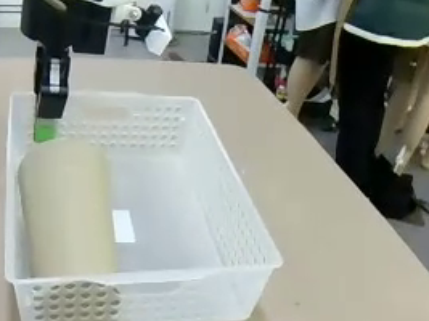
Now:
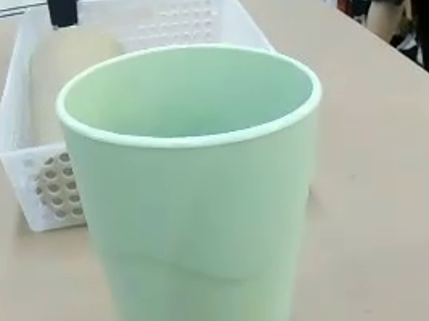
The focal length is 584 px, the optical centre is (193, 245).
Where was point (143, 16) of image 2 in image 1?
[118, 115]
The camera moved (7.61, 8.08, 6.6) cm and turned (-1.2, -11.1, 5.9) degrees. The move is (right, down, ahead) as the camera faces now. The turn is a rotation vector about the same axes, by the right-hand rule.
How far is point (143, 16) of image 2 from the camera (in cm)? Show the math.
In image 1: (118, 115)
Lens distortion: too large to triangulate
Depth ≈ 56.7 cm
